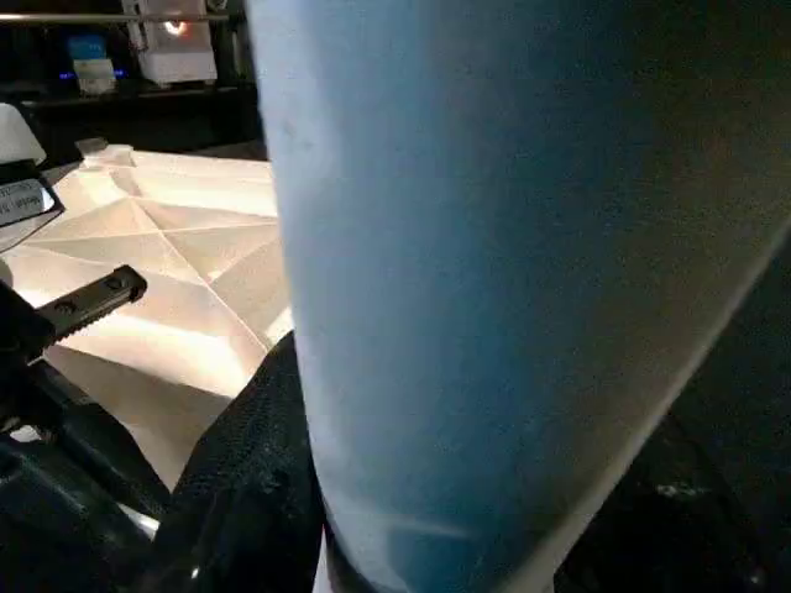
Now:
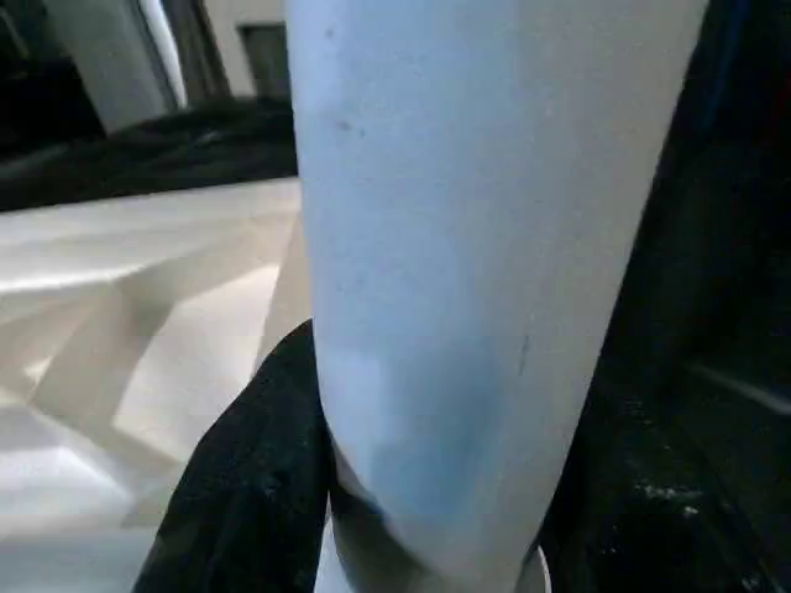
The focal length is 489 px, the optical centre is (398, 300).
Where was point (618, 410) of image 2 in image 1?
on the gripper
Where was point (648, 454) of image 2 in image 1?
on the gripper
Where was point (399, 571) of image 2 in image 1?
out of view
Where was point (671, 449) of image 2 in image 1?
on the gripper
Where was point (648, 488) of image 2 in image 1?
on the gripper
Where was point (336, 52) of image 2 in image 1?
moved
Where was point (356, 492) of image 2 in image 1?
on the gripper
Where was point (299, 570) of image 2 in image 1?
on the gripper
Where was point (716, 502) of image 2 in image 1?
on the gripper
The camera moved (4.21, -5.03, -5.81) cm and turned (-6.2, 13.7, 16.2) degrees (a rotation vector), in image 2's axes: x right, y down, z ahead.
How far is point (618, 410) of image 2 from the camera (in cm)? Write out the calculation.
Match in image 1: it moves with the camera, so can't triangulate
Depth ≈ 7.4 cm
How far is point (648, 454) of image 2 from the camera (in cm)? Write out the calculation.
Match in image 1: it moves with the camera, so can't triangulate
Depth ≈ 6.6 cm
